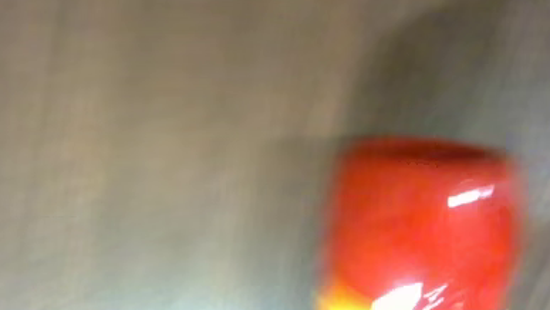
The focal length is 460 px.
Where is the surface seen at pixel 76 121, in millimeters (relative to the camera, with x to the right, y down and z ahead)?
(-96, -16, 212)

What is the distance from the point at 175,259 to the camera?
0.700ft

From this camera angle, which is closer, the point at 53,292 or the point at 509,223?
the point at 509,223

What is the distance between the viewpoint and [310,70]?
0.201 m

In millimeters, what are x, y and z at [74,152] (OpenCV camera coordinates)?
(-98, -1, 213)

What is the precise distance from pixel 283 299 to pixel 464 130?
10.5cm

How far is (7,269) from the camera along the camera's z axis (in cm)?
22.2

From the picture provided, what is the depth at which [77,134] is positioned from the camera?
212mm

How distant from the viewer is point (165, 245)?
213mm

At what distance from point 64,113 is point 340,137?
12.9cm

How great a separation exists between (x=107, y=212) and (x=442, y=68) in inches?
6.32

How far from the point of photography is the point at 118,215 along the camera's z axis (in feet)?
0.701

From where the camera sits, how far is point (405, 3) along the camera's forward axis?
0.195 meters

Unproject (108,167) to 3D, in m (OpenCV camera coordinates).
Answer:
(-0.080, 0.006, 0.212)

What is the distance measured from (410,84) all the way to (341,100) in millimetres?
27

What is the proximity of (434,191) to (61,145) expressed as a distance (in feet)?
0.545

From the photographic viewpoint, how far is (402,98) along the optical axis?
0.653ft

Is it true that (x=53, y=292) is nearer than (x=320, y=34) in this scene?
No

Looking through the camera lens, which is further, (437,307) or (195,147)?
(195,147)

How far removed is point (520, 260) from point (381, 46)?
0.341 ft

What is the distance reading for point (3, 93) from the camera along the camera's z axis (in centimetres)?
21.4
